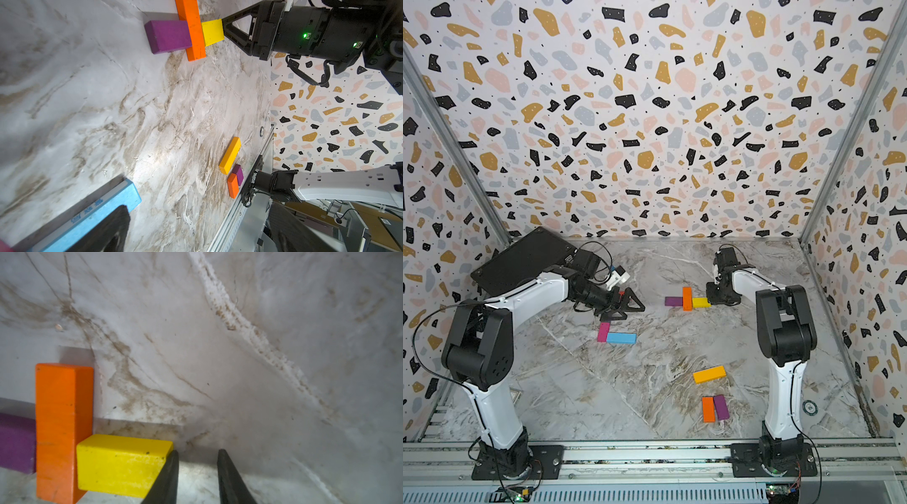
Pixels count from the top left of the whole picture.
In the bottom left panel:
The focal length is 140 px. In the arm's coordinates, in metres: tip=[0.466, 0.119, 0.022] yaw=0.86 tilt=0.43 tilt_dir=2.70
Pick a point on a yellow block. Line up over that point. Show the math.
Yellow block: at (122, 465)
Spot straight below the gripper: (200, 454)
Offset right in the picture ≈ -0.048 m
Offset up in the picture ≈ 0.000 m
Picture right, in the arm's axes = (cos(yaw), sin(yaw)) = (cos(0.86), sin(0.86)) = (0.652, 0.758)
Picture up, in the arm's axes = (-sin(yaw), cos(yaw)) = (-0.758, 0.652)
Move = offset right × picture right + offset up × picture up = -0.048 × (0.652, 0.758) + 0.000 × (-0.758, 0.652) = (-0.031, -0.036) m
Goal = tip + move = (0.466, 0.119) + (-0.031, -0.036) = (0.435, 0.083) m
Length of the move = √((-0.031)² + (-0.036)²) = 0.048 m
Lined up already (within 0.02 m)? 0.048 ≥ 0.02, so no
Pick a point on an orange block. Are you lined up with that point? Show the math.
Orange block: at (63, 426)
Spot straight below the gripper: (200, 454)
Offset right in the picture ≈ -0.087 m
Offset up in the picture ≈ 0.020 m
Picture right, in the arm's axes = (cos(yaw), sin(yaw)) = (cos(0.86), sin(0.86)) = (0.652, 0.758)
Picture up, in the arm's axes = (-sin(yaw), cos(yaw)) = (-0.758, 0.652)
Move = offset right × picture right + offset up × picture up = -0.087 × (0.652, 0.758) + 0.020 × (-0.758, 0.652) = (-0.072, -0.053) m
Goal = tip + move = (0.466, 0.119) + (-0.072, -0.053) = (0.394, 0.066) m
Length of the move = √((-0.072)² + (-0.053)²) = 0.089 m
Lined up (within 0.02 m)? 0.089 ≥ 0.02, so no
